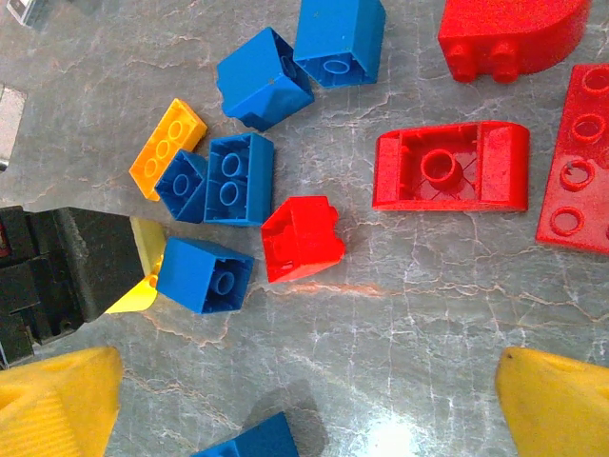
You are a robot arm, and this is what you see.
Input: To make space for a caption beside the blue brick @ (204,275), away from the red brick @ (299,239), should the image be padded on the left or right edge?
[1] left
[2] right
Output: 1
Input: If the photo were rotated 360 degrees, which side would the blue brick @ (204,275) end up on, left or right?
[1] left
[2] right
Output: 1
